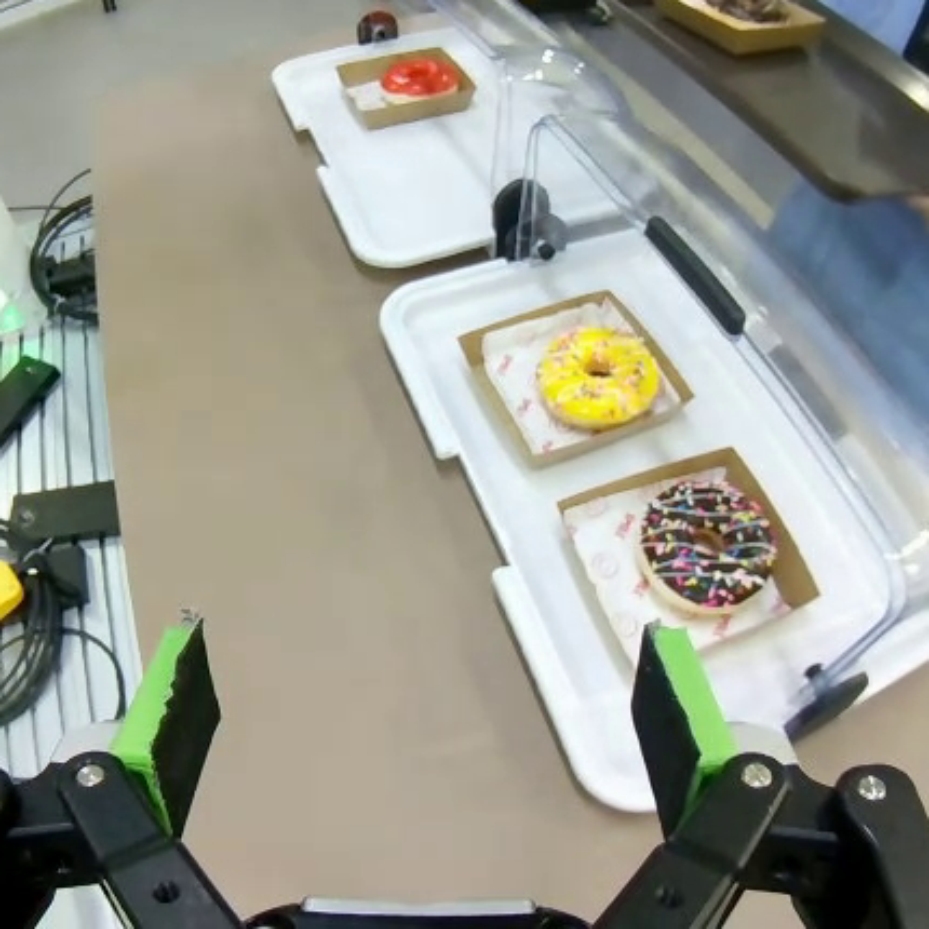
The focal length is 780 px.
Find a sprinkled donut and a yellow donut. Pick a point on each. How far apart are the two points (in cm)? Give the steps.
Sprinkled donut: pixel (709, 551), depth ≈ 47.7 cm
Yellow donut: pixel (597, 377), depth ≈ 58.8 cm
Gap across the image ≈ 12.9 cm
Depth gap = 58.8 - 47.7 = 11.1 cm
Total distance = sqrt(gap across the image^2 + depth gap^2) = sqrt(12.9^2 + 11.1^2) = 17.0 cm
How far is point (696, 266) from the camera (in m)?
0.403
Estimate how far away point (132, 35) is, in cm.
318.2
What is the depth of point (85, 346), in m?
0.899
